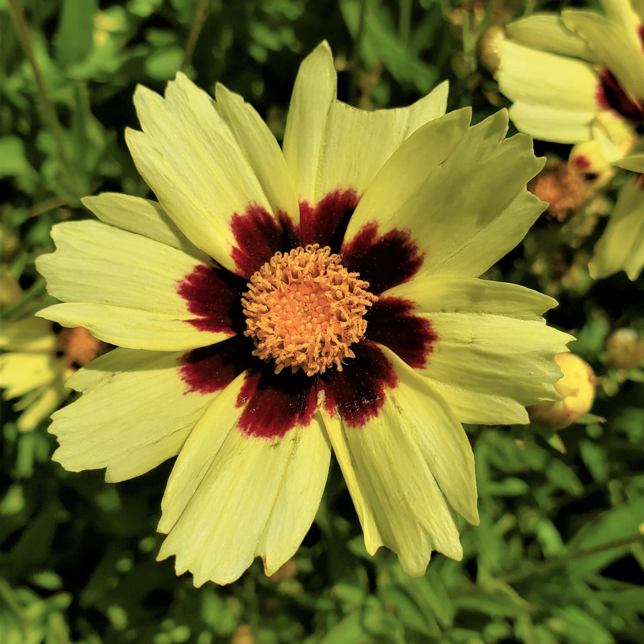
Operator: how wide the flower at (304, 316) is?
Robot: The flower at (304, 316): about 0.050 m.
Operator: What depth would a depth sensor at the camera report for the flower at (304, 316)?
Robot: Approximately 0.088 m.
